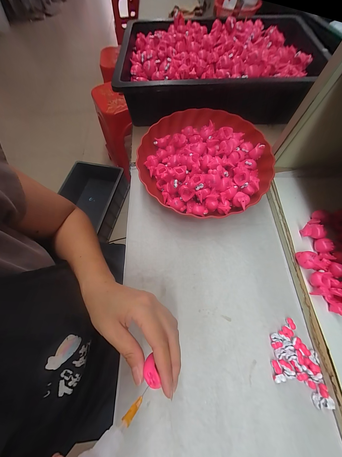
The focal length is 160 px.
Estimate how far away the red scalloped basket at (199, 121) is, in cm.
30.3
